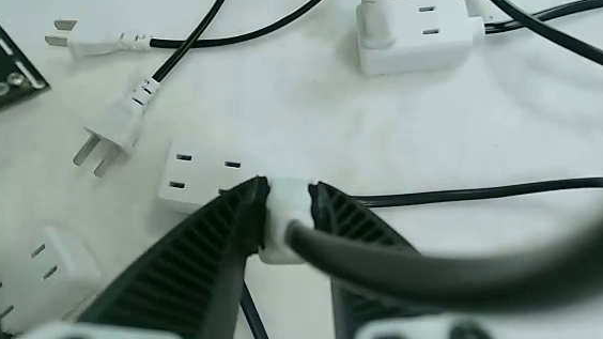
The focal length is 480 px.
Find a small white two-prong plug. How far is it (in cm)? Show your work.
Pixel: (117, 127)
Edges: (107, 111), (134, 145)
Size in the image = sqrt((134 - 107)**2 + (145 - 111)**2) = 43 px
Physical size ~ 2.1 cm
Depth = focal length * physical size / size in the image = 480 * 2.1 / 43 = 23.4 cm
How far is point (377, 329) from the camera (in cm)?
7.5
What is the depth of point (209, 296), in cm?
8.9
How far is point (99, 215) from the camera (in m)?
0.224
